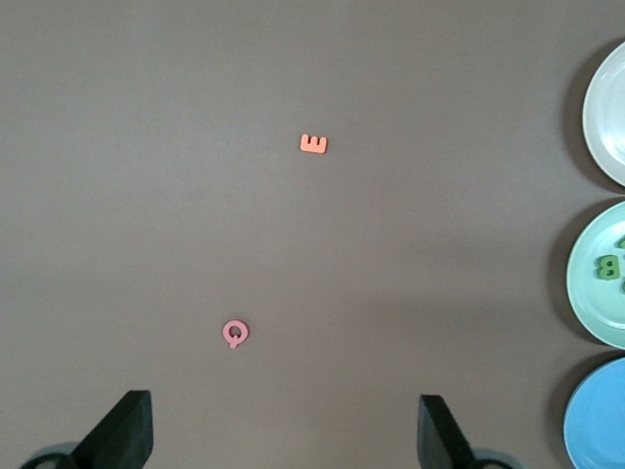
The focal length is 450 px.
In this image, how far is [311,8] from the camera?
1.885 feet

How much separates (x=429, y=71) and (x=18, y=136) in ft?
1.791

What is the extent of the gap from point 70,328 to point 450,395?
532 mm

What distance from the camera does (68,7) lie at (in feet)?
1.921

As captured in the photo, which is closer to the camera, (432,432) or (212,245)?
(432,432)

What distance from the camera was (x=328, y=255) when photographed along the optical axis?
60.1 centimetres

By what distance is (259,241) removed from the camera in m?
0.603

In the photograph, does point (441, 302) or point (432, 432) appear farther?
point (441, 302)

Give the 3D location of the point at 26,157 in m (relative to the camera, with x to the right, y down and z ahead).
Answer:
(-0.383, -0.103, 0.605)

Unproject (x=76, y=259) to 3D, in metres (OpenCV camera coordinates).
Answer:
(-0.322, 0.034, 0.615)

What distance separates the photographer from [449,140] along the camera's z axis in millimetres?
582

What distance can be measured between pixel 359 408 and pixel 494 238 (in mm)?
294

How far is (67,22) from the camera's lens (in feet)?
1.927

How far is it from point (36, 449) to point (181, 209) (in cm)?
41.1

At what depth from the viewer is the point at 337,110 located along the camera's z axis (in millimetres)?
584

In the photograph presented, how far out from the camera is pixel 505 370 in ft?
1.985

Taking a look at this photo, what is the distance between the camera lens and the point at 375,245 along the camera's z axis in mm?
597

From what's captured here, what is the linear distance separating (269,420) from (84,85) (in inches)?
20.18

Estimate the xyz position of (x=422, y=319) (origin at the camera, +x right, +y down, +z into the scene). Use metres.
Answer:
(0.147, 0.115, 0.604)

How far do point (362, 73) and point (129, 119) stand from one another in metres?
0.310
